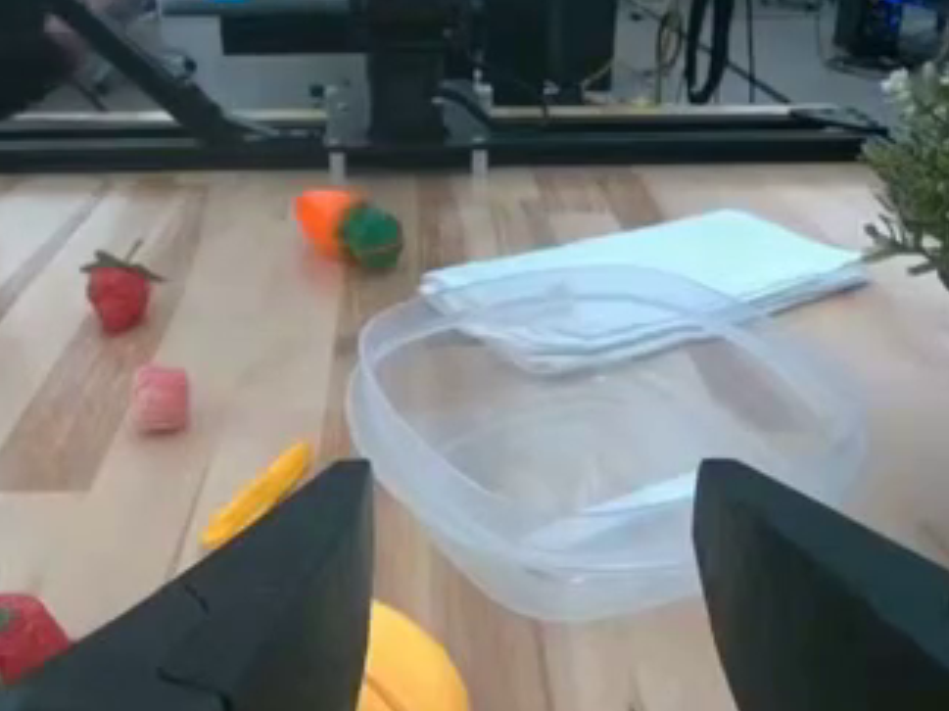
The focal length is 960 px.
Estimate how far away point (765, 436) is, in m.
0.403
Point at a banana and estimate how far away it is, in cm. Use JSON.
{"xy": [415, 697], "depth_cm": 24.7}
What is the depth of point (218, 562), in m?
0.077
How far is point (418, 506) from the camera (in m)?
0.306
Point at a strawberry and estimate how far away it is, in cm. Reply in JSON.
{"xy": [121, 280], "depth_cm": 48.3}
